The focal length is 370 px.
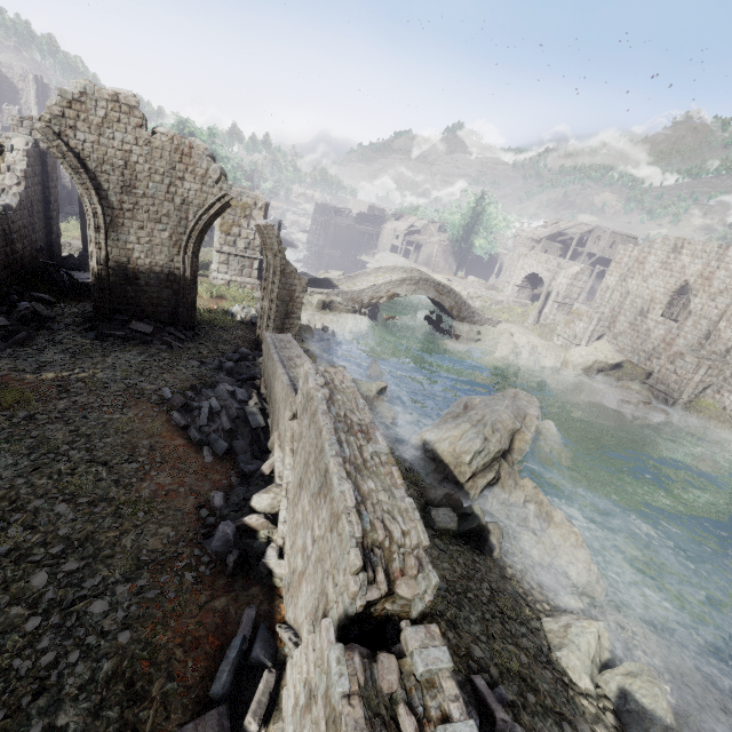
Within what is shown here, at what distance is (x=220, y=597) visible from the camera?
5324mm

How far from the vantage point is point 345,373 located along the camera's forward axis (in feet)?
23.0

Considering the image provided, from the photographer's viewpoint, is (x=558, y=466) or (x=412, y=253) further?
(x=412, y=253)

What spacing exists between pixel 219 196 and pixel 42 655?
12870 mm

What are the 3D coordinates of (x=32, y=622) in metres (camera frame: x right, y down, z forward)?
(-4.15, 3.19, 4.55)

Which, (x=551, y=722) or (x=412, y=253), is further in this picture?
(x=412, y=253)

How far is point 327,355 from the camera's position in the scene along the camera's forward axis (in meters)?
20.7

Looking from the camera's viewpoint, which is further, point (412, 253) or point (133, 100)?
point (412, 253)

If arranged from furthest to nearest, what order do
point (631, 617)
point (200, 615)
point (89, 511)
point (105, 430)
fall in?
1. point (631, 617)
2. point (105, 430)
3. point (89, 511)
4. point (200, 615)

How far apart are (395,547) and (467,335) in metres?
31.2

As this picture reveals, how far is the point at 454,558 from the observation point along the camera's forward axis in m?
8.27

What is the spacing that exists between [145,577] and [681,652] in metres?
12.6

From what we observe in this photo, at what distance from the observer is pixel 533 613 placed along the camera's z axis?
7.70m

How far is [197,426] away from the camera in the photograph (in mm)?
9242

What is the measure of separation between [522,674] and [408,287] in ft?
92.3

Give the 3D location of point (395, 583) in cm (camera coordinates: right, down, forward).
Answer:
(28, 206, 346)

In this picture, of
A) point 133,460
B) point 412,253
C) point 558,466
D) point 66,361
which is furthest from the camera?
point 412,253

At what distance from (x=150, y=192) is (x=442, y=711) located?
592 inches

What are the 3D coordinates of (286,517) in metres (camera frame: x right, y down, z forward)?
(-1.34, 2.55, 6.16)

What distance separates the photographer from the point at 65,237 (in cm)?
2561

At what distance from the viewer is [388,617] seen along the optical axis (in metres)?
3.53

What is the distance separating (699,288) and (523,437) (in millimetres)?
23353

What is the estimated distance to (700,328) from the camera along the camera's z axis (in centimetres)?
2573
